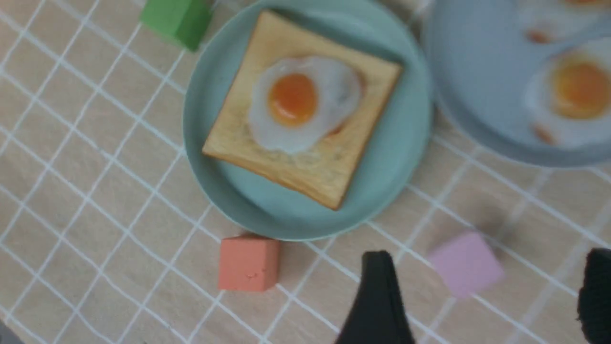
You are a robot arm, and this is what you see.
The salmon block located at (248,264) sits 0.31 m from the camera.
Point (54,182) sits 0.38 m from the camera.
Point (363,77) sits 0.32 m from the camera.
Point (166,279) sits 0.35 m from the camera.
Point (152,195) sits 0.36 m from the camera.
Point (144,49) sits 0.37 m from the camera.
